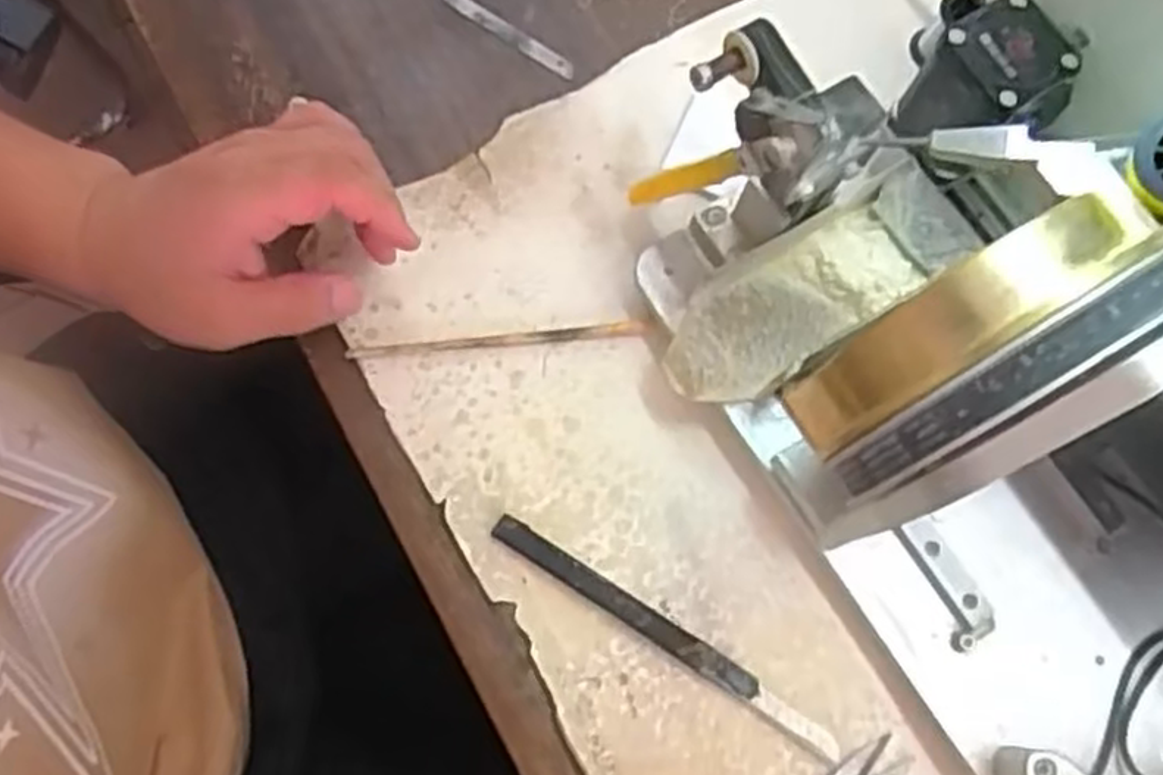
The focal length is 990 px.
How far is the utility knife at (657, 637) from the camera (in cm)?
41.9
